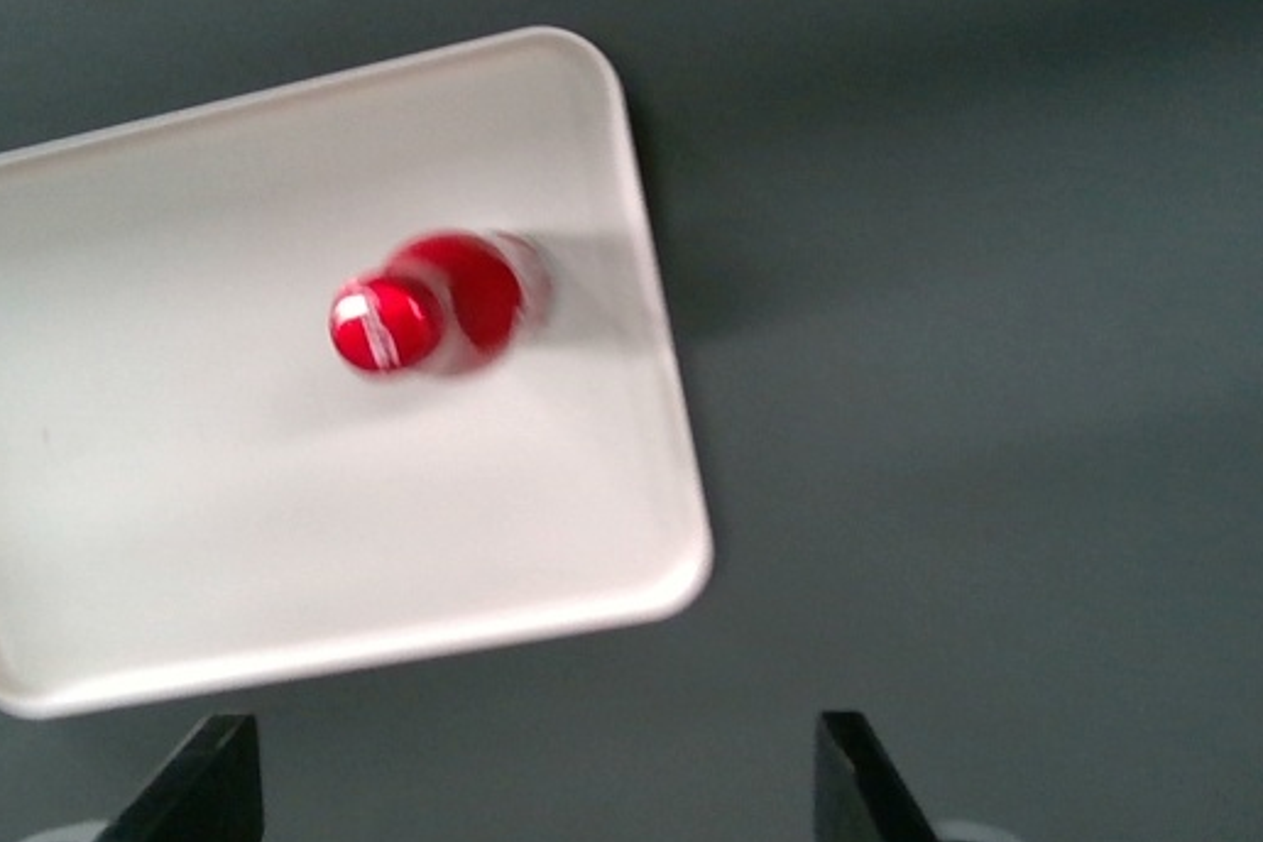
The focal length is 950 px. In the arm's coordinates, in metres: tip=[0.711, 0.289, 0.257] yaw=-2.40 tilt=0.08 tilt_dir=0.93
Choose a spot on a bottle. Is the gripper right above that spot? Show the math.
Bottle: pixel (424, 304)
Where the gripper would land: (614, 441)
Gap right in the picture ~ -0.053 m
Gap up in the picture ~ 0.065 m
Picture right, in the arm's axes = (cos(yaw), sin(yaw)) = (cos(-2.40), sin(-2.40)) = (-0.737, -0.675)
Picture up, in the arm's axes = (-sin(yaw), cos(yaw)) = (0.675, -0.737)
Move = gap right * picture right + gap up * picture up = -0.053 * (-0.737, -0.675) + 0.065 * (0.675, -0.737) = (0.083, -0.012) m
New position = tip + move = (0.711, 0.289) + (0.083, -0.012) = (0.794, 0.277) m
Distance to move = sqrt(0.083**2 + (-0.012)**2) = 0.084 m
Lined up (within 0.02 m)? 0.084 >= 0.02, so no
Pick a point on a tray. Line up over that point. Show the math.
Tray: pixel (157, 527)
Where the gripper would land: (614, 441)
Gap right in the picture ~ -0.211 m
Gap up in the picture ~ -0.038 m
Picture right, in the arm's axes = (cos(yaw), sin(yaw)) = (cos(-2.40), sin(-2.40)) = (-0.737, -0.675)
Picture up, in the arm's axes = (-sin(yaw), cos(yaw)) = (0.675, -0.737)
Move = gap right * picture right + gap up * picture up = -0.211 * (-0.737, -0.675) + (-0.038) * (0.675, -0.737) = (0.130, 0.170) m
New position = tip + move = (0.711, 0.289) + (0.130, 0.170) = (0.841, 0.459) m
Distance to move = sqrt(0.130**2 + 0.170**2) = 0.214 m
Lined up to begin with (within 0.02 m)? 0.214 >= 0.02, so no
